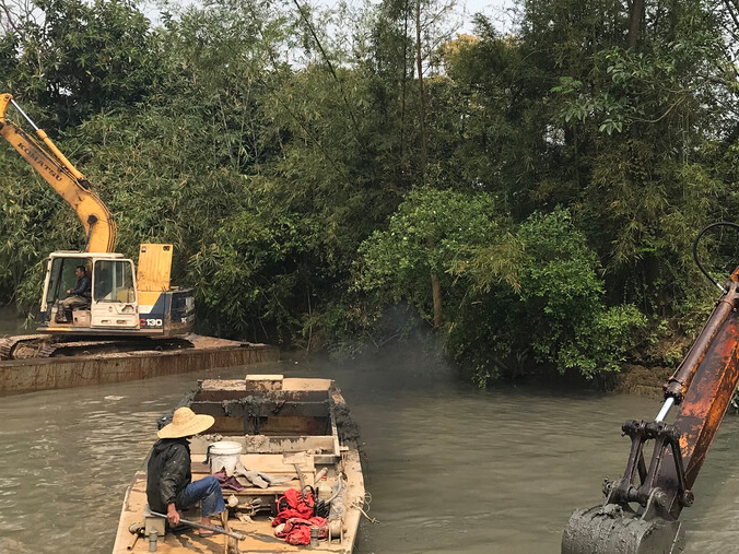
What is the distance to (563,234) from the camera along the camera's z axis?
46.2ft

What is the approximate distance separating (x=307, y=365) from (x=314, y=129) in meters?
5.36

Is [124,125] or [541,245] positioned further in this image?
[124,125]

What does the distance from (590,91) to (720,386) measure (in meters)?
9.30

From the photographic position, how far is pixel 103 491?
9.77 meters

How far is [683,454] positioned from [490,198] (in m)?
9.66

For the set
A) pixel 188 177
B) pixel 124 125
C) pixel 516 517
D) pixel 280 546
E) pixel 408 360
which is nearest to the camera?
pixel 280 546

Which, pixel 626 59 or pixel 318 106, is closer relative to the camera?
pixel 626 59

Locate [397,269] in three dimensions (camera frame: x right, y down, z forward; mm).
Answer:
(490, -136, 15396)

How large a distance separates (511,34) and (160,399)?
9094mm

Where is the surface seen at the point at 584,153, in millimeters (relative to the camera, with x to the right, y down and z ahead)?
(3812, -2192, 15603)

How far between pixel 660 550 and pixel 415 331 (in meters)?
13.2

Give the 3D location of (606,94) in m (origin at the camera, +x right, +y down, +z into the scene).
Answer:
(3.68, -2.84, 13.60)

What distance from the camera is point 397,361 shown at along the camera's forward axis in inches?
752

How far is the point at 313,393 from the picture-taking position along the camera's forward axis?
1130cm

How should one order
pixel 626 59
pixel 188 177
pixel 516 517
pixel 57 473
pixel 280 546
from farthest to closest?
pixel 188 177 > pixel 626 59 > pixel 57 473 > pixel 516 517 > pixel 280 546

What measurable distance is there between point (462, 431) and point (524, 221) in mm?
4829

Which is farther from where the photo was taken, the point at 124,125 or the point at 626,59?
the point at 124,125

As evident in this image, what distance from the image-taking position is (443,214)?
1473 centimetres

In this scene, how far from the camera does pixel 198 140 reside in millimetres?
23728

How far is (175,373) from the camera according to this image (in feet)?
57.6

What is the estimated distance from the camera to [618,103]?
13.5 m

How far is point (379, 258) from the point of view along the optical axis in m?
15.6
